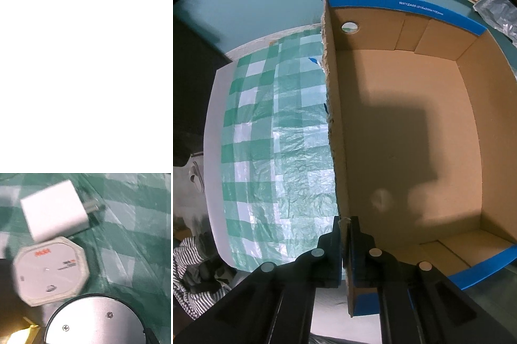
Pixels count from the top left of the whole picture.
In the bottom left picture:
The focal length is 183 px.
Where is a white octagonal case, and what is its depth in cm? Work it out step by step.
Location: (51, 272)
Edges: (42, 242), (58, 300)
Span in the image = √((58 − 42)² + (300 − 242)²) = 60 px
Physical span ≈ 5.1 cm
Distance from the camera = focal length × physical span / span in the image = 183 × 5.1 / 60 = 15.6 cm
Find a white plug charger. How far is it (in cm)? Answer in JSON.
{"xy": [56, 213], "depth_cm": 14.4}
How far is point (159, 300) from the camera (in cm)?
16.5
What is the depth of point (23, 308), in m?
0.148
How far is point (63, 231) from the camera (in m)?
0.149
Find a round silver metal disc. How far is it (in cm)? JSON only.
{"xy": [96, 331], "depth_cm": 9.7}
